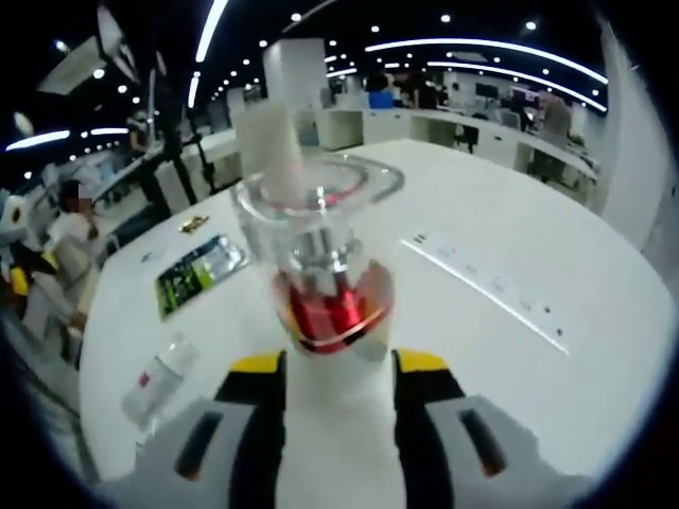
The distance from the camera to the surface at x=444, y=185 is 43.3 cm.
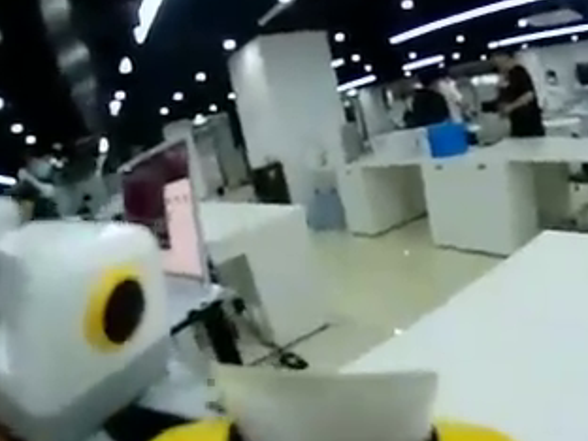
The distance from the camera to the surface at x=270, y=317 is 213.7 cm.
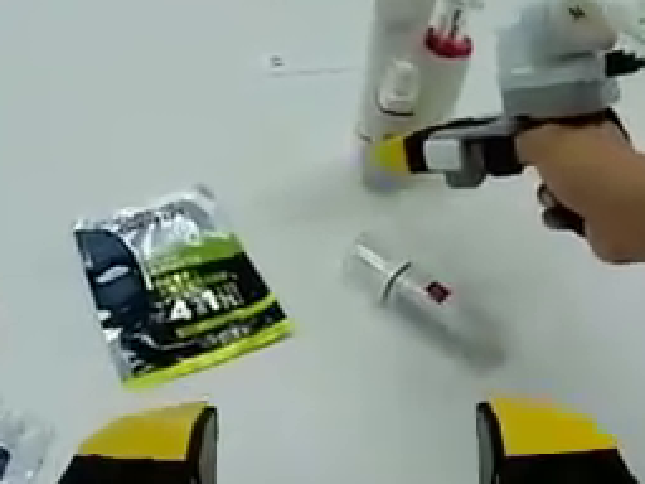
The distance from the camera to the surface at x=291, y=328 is 35.2 cm.
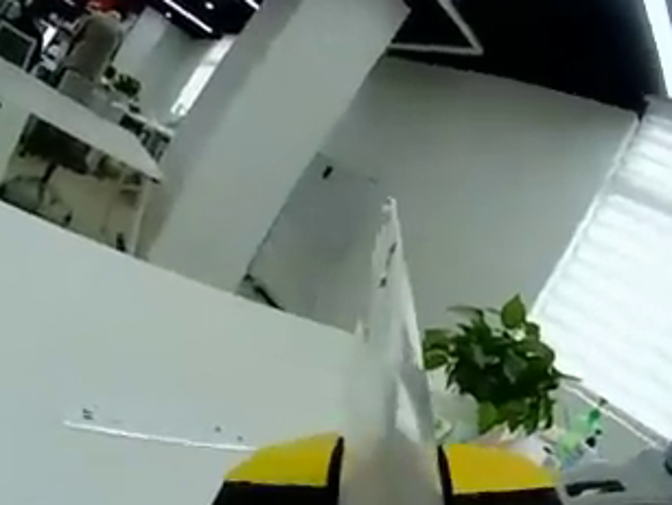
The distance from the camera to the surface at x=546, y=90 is 272.8 cm.
